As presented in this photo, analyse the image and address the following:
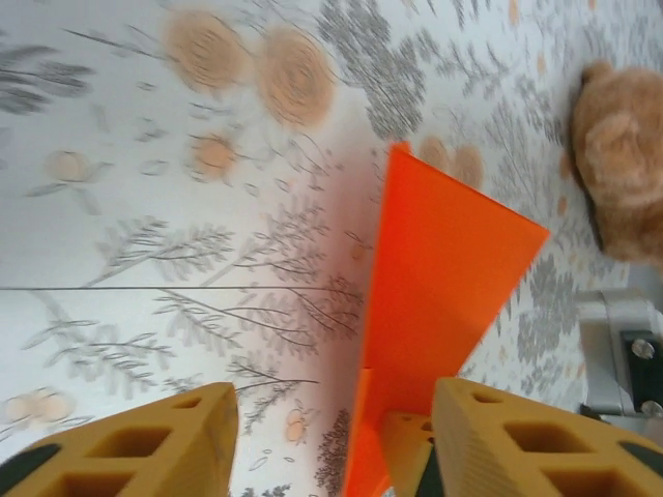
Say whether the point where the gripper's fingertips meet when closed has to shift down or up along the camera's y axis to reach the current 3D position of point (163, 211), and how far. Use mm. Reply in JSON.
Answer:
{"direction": "up", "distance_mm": 48}

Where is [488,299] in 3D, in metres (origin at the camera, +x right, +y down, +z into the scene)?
(0.073, 0.023, 0.183)

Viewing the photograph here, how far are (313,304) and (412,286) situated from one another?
5.0cm

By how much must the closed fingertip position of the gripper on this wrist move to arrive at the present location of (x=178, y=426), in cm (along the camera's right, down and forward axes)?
(-2.8, -0.4, -2.3)

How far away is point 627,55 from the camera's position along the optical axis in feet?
1.569

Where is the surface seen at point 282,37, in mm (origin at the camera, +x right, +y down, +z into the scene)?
(-19, -89, 171)

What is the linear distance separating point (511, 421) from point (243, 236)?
124 mm

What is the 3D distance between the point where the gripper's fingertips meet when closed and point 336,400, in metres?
0.130

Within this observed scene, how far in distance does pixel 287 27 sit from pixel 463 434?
16.7cm

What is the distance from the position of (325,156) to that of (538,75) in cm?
24.2

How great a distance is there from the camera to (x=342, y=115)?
19.8 centimetres

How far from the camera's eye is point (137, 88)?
13.7 centimetres

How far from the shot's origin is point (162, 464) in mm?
60

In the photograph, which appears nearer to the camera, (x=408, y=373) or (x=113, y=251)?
(x=113, y=251)

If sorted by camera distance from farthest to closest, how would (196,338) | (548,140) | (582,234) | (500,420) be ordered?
1. (582,234)
2. (548,140)
3. (196,338)
4. (500,420)

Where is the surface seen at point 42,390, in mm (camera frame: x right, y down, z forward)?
(-90, 45, 128)

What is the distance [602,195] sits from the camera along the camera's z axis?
0.384 metres

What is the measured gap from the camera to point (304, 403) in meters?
0.200

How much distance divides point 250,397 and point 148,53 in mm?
141

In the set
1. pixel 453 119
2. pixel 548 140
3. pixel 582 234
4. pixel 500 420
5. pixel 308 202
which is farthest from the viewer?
pixel 582 234

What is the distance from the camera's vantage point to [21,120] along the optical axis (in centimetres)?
11.8

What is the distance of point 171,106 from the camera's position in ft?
0.475

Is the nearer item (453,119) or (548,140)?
(453,119)

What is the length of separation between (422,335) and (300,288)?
0.060 m

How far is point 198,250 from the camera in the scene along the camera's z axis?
157 millimetres

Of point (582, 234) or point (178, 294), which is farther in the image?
point (582, 234)

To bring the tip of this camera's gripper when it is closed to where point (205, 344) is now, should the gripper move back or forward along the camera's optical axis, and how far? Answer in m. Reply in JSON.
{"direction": "forward", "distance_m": 0.070}
